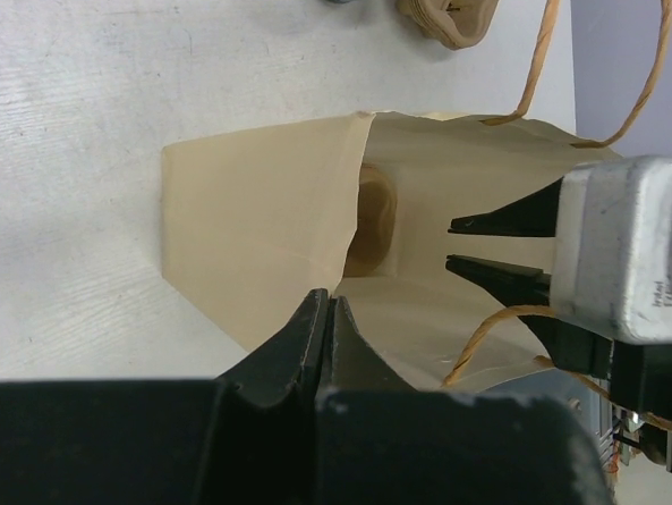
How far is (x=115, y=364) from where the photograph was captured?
1.206 ft

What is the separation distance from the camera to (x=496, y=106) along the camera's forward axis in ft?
1.898

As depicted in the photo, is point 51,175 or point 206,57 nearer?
point 51,175

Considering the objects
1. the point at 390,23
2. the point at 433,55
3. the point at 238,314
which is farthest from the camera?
the point at 433,55

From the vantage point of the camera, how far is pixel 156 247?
0.373 meters

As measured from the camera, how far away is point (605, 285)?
3.85 inches

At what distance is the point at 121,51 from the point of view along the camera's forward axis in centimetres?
33.8

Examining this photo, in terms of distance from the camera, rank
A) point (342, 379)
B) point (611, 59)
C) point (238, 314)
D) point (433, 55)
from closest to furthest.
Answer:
1. point (342, 379)
2. point (238, 314)
3. point (433, 55)
4. point (611, 59)

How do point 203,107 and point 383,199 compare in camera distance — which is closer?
point 203,107

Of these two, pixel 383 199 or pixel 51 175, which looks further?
pixel 383 199

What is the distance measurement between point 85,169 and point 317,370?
32.4 centimetres

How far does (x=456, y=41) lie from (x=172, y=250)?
1.112 feet

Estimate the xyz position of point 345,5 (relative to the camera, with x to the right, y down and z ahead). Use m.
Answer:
(0.009, -0.243, 0.436)

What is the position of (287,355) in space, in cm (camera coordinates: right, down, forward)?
(-1.0, 2.1, 9.1)

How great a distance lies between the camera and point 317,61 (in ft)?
1.404

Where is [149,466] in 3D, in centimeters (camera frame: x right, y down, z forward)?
(-1.2, 1.4, 3.0)

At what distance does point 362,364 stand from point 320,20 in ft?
1.365

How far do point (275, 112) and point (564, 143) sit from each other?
265 millimetres

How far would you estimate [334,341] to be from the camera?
100 mm

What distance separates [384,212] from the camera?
438 mm

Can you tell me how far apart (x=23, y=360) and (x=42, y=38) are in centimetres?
23.2

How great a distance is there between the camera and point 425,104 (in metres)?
0.509

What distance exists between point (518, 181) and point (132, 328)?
320 millimetres
